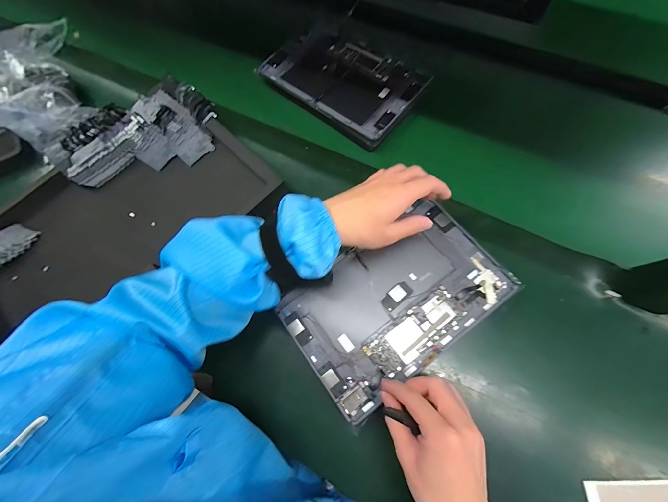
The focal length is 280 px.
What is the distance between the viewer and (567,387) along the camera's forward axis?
0.329m

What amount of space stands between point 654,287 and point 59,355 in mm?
566

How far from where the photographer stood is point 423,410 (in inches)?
9.93

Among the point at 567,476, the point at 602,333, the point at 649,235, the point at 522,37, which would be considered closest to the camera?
the point at 567,476

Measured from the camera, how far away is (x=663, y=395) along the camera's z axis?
0.313 metres

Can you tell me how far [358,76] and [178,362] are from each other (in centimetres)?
49.2

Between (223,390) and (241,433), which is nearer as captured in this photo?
(241,433)

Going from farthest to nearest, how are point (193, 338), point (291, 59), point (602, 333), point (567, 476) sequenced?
point (291, 59), point (602, 333), point (567, 476), point (193, 338)

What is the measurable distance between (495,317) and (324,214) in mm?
262

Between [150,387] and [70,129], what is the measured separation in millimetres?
455

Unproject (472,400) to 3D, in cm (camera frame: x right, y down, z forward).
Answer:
(16.1, 17.5, 32.8)

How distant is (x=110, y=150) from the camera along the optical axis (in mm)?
433

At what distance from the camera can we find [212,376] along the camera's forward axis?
0.367 metres

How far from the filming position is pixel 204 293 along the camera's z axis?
0.865ft

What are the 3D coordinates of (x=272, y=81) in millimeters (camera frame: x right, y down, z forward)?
(-109, -300, 498)

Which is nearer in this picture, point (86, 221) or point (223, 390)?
point (223, 390)

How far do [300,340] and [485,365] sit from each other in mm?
228

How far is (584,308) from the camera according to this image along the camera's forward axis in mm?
351

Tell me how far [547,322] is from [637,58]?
0.592 meters

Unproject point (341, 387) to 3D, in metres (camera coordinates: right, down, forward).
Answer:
(0.008, 0.157, 0.324)

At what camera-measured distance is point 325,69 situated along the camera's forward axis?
1.632 ft

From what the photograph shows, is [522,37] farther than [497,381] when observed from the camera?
Yes

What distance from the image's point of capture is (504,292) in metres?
0.337
